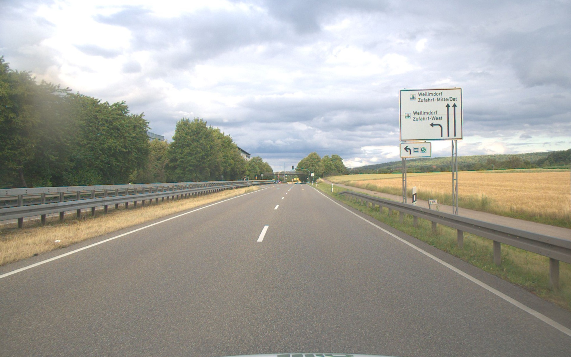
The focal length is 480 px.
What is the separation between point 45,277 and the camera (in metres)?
7.24

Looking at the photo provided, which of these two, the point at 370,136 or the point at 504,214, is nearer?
the point at 370,136

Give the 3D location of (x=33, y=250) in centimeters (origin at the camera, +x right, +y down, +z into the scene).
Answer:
(-495, 137, 927)

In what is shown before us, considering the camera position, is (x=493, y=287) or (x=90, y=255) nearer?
(x=493, y=287)

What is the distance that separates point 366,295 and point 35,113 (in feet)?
109

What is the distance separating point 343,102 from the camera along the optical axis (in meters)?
19.6

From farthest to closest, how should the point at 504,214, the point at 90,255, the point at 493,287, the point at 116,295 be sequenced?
the point at 504,214 > the point at 90,255 > the point at 493,287 > the point at 116,295

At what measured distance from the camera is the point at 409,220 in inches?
674

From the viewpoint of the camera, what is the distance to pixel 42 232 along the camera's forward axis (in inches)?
534

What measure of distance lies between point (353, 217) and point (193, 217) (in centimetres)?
608

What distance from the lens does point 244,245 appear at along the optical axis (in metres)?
10.8

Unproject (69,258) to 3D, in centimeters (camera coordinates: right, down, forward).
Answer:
(-403, 145, 876)

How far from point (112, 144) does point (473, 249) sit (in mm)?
45725

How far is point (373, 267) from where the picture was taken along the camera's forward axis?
325 inches

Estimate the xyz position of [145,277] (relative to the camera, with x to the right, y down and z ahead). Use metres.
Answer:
(-2.20, 1.47, 7.30)

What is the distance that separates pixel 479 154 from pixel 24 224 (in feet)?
54.4

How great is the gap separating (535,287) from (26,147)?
34.4 metres

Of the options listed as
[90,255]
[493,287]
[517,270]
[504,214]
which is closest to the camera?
[493,287]

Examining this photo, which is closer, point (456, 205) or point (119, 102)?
point (456, 205)

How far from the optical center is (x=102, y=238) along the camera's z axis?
11.6 m

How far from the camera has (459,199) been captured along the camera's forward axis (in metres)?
38.7

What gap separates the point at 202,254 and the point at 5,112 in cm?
2774

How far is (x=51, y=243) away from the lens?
397 inches
